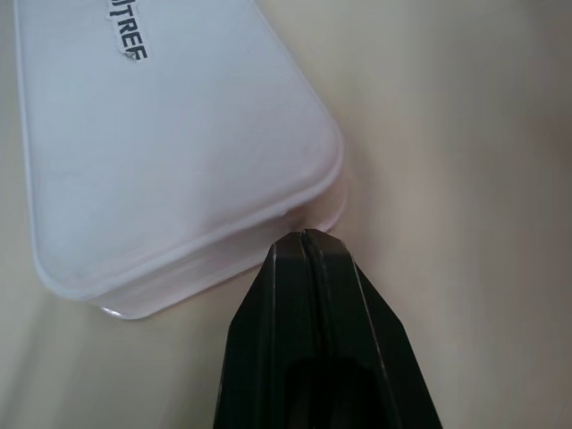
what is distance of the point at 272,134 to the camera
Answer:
9.2 cm
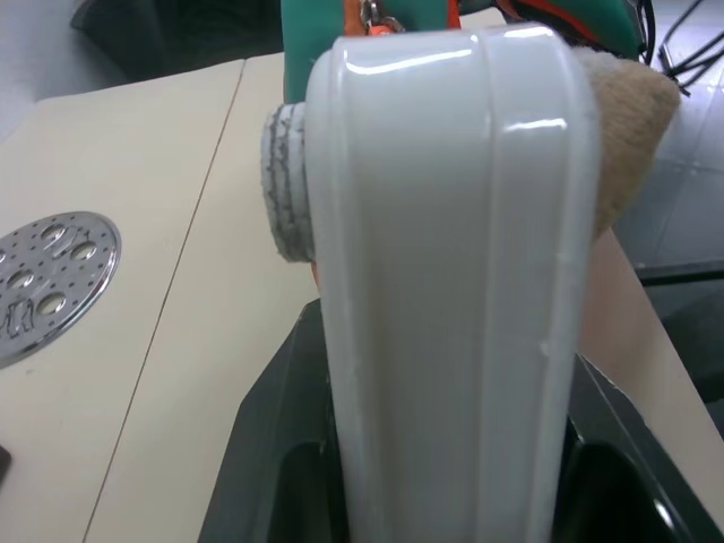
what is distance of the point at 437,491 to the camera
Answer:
5.9 cm
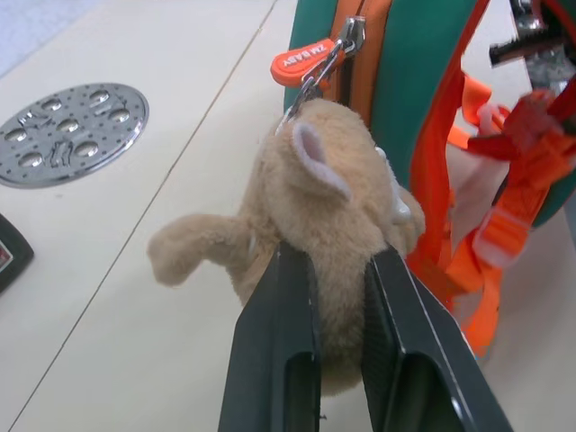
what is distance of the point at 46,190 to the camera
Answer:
39.6 cm
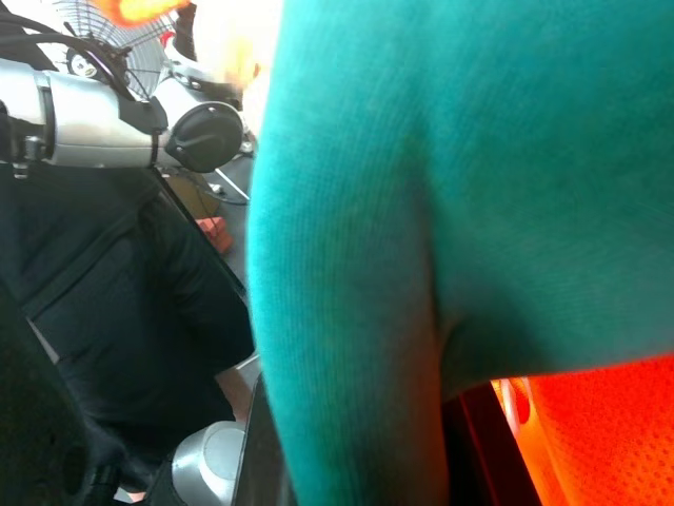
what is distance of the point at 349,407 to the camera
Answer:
5.3 cm
